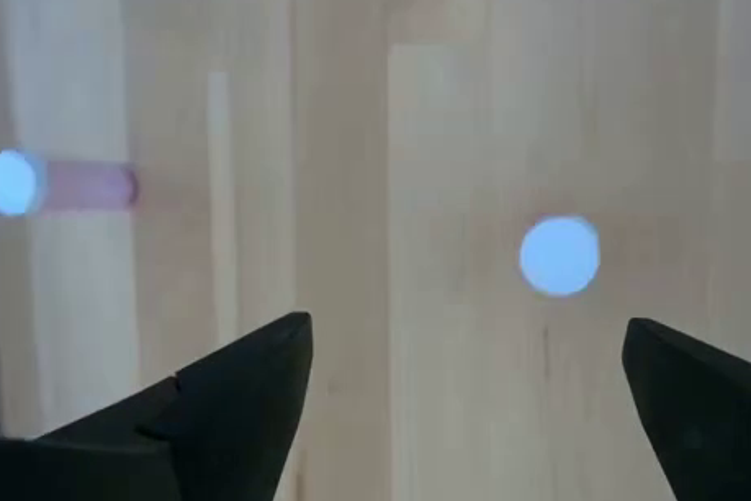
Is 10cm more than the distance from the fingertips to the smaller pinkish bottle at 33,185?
No
